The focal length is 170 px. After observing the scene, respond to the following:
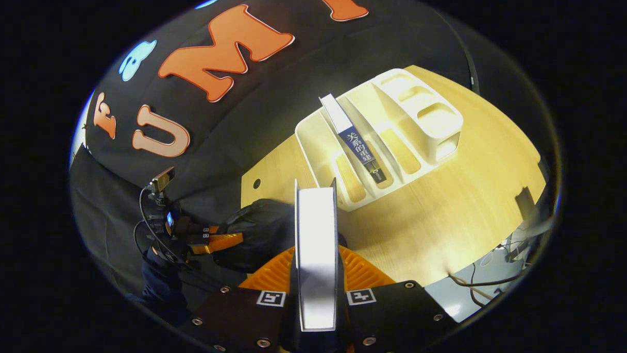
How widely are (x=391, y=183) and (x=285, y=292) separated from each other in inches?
15.01

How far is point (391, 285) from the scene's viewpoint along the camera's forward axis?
0.063m

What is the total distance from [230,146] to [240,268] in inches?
22.95

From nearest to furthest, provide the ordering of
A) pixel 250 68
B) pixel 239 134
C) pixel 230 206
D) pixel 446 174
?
pixel 446 174 → pixel 250 68 → pixel 239 134 → pixel 230 206

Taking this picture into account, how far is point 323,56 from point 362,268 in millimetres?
587

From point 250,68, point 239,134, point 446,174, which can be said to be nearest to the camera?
point 446,174

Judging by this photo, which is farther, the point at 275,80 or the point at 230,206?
the point at 230,206

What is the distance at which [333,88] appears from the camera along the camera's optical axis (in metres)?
0.544

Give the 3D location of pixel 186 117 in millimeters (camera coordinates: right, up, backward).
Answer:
(-457, 249, -431)

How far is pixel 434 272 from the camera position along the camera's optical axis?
222 mm

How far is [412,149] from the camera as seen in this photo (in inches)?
14.70

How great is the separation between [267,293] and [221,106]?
606 mm

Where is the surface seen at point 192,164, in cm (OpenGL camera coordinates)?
(-60.4, 7.3, -66.8)

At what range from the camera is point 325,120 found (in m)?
0.396

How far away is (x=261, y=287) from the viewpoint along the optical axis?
7.3cm

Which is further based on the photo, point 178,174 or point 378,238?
point 178,174

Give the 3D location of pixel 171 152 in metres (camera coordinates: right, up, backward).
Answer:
(-0.647, 0.132, -0.538)

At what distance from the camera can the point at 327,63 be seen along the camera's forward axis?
1.389 feet

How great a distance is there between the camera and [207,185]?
881 mm

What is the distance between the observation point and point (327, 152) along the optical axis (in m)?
0.508

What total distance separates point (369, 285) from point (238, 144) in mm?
739

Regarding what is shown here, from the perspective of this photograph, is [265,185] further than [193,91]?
Yes

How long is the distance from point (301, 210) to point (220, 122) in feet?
1.912
